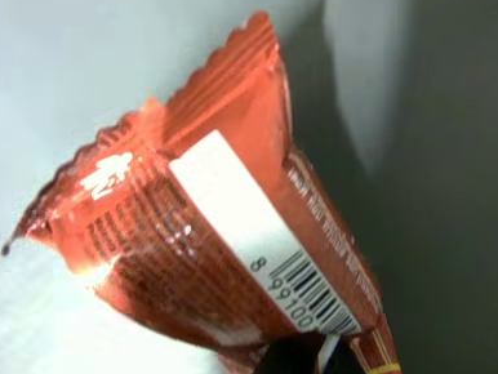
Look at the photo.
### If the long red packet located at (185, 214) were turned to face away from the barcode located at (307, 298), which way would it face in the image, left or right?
left

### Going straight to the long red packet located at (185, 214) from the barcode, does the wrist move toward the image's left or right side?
left

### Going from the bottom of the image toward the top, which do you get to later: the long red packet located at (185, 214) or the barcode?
the long red packet

